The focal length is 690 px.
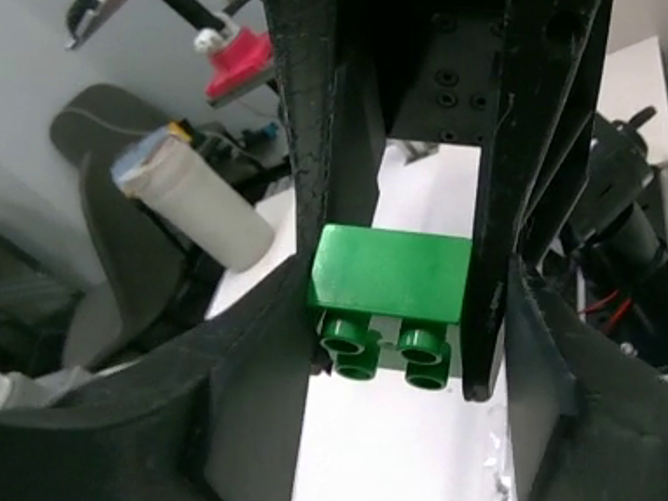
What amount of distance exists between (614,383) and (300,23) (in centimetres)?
10.4

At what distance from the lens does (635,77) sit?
0.645 metres

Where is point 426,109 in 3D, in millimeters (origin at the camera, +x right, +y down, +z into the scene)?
(27, -41, 195)

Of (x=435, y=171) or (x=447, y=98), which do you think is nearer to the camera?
(x=447, y=98)

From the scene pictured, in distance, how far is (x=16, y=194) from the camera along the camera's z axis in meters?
2.880

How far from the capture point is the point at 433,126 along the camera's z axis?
20.0cm

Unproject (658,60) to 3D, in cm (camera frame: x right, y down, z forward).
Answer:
(32.5, -19.0, 63.7)

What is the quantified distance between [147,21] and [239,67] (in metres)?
1.365

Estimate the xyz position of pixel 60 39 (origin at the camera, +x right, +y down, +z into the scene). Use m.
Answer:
(-1.016, -0.793, 2.653)

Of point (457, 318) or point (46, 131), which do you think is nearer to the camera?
point (457, 318)

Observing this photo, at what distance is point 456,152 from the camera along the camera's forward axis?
784 mm

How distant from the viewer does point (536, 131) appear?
0.452ft

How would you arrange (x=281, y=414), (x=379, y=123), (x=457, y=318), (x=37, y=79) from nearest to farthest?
(x=281, y=414) < (x=457, y=318) < (x=379, y=123) < (x=37, y=79)

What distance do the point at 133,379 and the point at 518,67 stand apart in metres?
0.094

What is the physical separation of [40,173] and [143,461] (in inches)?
119.68

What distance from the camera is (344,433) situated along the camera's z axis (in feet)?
2.038

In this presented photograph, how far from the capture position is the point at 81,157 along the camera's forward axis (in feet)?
9.406

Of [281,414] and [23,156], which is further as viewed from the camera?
[23,156]

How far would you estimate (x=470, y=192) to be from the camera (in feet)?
2.350

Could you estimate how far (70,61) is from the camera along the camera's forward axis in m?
2.701

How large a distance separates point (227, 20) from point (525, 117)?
55.85 inches

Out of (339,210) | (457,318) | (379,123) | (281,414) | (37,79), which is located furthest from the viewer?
(37,79)

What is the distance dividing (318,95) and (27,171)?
116.55 inches
